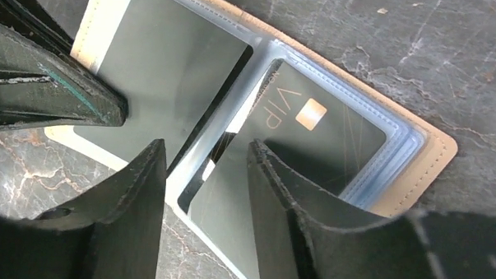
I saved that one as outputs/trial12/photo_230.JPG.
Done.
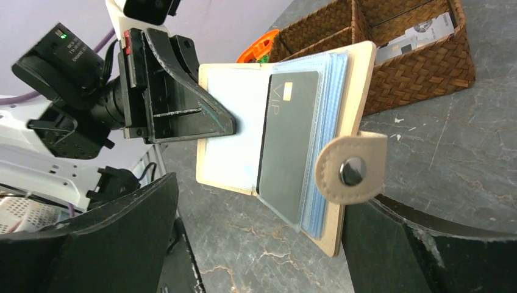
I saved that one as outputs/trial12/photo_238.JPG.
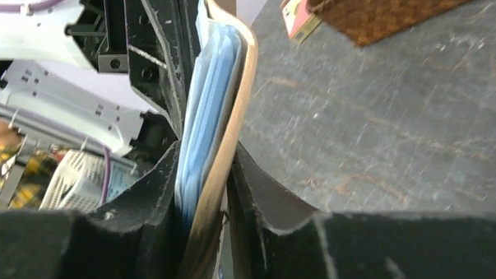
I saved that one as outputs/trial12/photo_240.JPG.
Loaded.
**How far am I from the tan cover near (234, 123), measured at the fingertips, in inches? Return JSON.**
{"result_in": 2.2}

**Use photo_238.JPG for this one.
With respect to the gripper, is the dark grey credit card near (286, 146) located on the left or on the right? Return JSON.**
{"result": "right"}

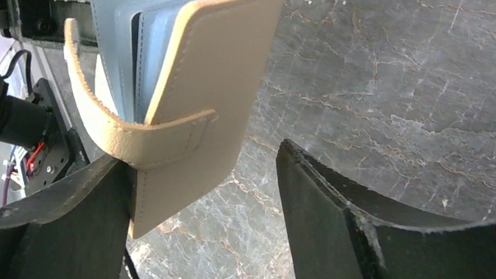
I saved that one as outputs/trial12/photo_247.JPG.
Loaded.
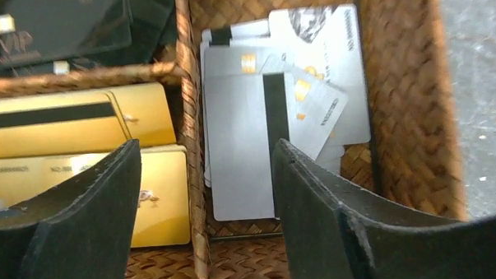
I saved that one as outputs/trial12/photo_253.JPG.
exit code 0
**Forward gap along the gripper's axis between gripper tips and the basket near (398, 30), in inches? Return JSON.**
{"result_in": 2.5}

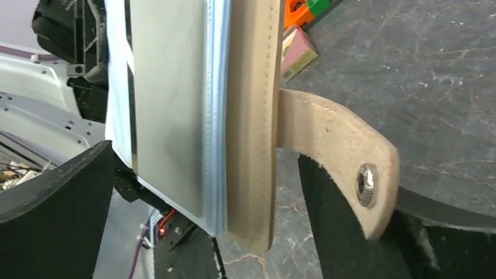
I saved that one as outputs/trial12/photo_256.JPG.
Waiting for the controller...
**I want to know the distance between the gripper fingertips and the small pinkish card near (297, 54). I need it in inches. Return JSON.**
{"result_in": 16.4}

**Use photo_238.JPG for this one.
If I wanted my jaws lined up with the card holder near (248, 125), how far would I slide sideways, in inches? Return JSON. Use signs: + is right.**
{"right_in": -0.2}

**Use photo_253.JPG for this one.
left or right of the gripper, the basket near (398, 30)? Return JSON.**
{"result": "right"}

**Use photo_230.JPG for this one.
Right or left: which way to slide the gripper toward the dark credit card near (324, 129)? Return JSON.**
{"result": "right"}

